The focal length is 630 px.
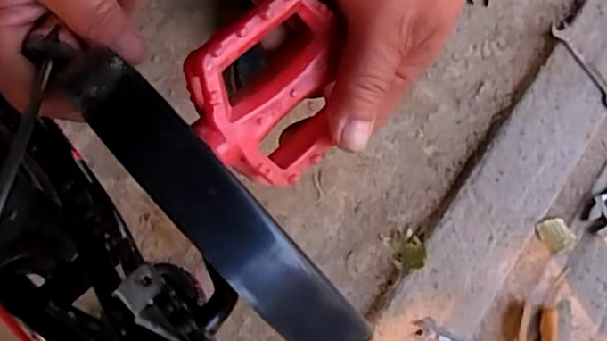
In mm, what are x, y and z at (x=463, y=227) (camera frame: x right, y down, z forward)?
(214, 75, 858)

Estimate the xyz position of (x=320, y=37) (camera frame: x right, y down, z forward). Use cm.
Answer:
(0.7, -5.9, 27.6)

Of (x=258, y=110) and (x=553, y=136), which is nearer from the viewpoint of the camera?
(x=258, y=110)

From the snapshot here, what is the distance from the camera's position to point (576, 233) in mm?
871

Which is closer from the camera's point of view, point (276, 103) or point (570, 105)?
point (276, 103)

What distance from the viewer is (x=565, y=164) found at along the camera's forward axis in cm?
89.1

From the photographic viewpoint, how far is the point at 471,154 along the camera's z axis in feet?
2.95

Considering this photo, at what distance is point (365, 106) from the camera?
270 mm

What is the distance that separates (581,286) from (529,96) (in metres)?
0.27

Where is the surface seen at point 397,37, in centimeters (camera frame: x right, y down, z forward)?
(3.9, -5.5, 25.9)

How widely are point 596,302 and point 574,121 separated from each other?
0.25 meters

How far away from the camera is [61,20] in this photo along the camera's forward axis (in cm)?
29.1

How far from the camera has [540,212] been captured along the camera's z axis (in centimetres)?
87.4

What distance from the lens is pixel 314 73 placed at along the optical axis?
27.5 centimetres

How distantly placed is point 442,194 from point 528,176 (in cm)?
12.0

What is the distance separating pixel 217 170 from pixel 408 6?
0.11 m

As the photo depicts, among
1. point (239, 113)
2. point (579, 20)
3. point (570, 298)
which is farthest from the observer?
point (579, 20)

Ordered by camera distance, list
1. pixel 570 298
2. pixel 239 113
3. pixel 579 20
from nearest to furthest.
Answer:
pixel 239 113 → pixel 570 298 → pixel 579 20

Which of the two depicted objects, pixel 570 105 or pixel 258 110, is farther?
pixel 570 105

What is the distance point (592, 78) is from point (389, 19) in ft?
2.52

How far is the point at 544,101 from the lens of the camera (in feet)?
2.96

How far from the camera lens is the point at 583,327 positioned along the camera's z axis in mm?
845

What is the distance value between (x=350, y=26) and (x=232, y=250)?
0.12 m
